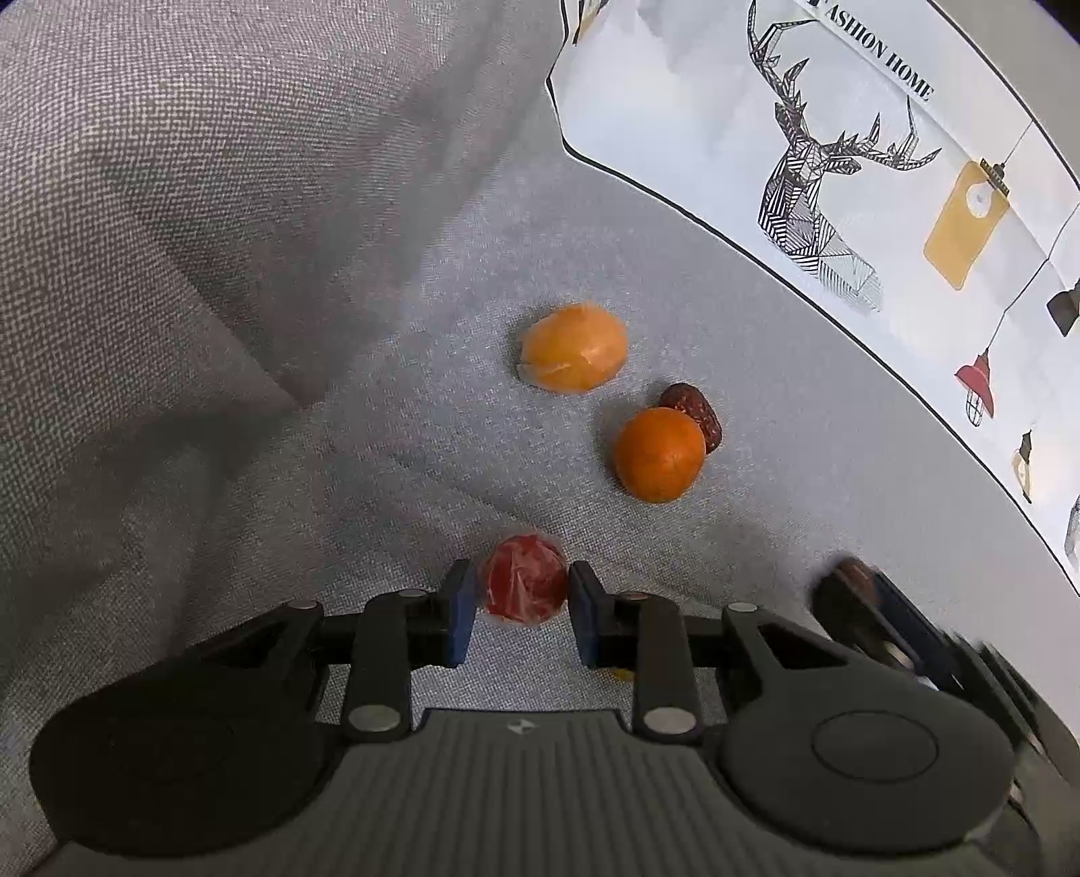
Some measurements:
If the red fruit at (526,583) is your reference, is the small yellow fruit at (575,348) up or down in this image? up
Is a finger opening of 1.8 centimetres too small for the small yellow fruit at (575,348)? yes
